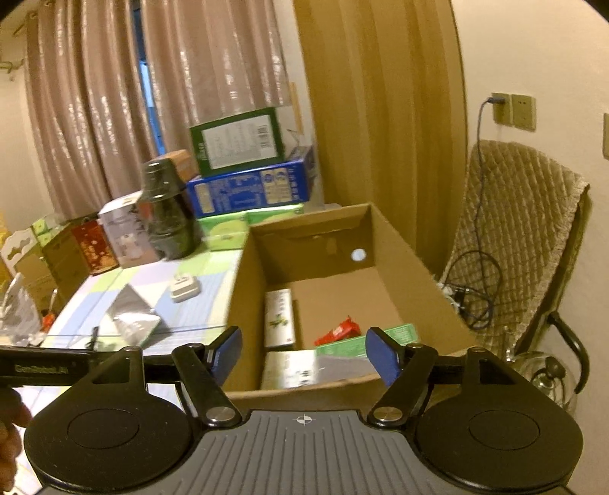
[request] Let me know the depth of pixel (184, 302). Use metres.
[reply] 0.532 m
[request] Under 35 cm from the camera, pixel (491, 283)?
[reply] No
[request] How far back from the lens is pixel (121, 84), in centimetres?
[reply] 113.9 cm
